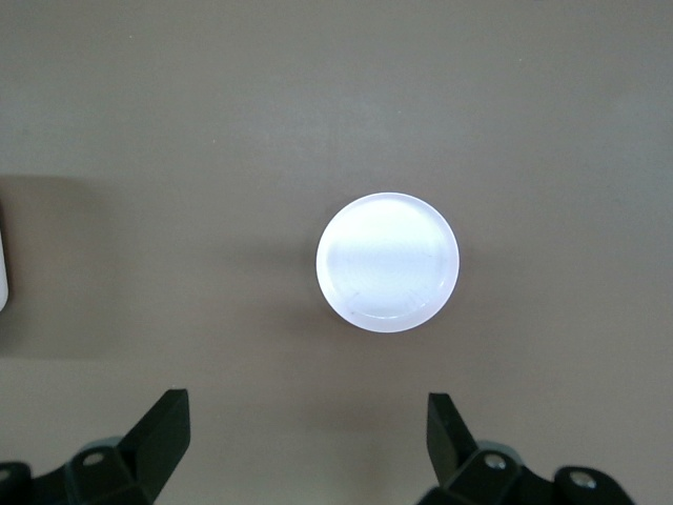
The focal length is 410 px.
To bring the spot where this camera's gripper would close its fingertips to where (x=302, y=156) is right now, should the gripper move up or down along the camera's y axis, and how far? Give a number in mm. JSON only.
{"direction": "up", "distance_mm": 185}

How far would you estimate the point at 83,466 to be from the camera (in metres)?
0.10

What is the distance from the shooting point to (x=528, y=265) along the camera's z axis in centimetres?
53.7

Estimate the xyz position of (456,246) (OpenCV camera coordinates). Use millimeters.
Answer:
(152, -10, 525)

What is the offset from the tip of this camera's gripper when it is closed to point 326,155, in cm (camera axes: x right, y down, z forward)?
(-0.5, -18.6, 35.7)

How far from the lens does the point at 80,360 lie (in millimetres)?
564

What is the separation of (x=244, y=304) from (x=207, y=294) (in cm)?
5.2

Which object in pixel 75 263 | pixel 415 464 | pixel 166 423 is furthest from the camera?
pixel 415 464

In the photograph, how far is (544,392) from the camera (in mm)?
563

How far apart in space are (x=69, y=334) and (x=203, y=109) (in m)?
0.36

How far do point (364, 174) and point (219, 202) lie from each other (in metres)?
0.19

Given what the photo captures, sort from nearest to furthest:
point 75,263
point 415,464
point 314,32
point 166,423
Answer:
point 166,423, point 314,32, point 75,263, point 415,464

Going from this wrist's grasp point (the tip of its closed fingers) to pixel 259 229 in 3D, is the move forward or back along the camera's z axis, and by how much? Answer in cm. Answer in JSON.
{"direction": "forward", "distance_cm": 37.3}

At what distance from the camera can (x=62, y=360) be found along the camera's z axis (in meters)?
0.56

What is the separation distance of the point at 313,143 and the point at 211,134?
0.431 ft

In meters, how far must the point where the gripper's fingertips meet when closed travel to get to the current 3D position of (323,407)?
0.43

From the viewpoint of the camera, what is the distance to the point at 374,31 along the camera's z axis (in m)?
0.50

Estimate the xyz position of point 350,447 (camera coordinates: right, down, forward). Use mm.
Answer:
(16, 276, 578)

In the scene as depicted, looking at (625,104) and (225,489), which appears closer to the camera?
(625,104)

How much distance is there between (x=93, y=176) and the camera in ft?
1.74

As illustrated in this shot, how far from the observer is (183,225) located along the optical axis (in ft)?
1.76

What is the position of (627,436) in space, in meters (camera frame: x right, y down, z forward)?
(0.407, 0.257, 0.570)

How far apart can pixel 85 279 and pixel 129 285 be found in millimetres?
61

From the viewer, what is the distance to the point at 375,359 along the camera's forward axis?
1.839 feet

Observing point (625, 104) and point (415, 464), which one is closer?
point (625, 104)

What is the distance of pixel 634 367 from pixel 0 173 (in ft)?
2.93

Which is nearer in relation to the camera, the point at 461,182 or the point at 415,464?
the point at 461,182
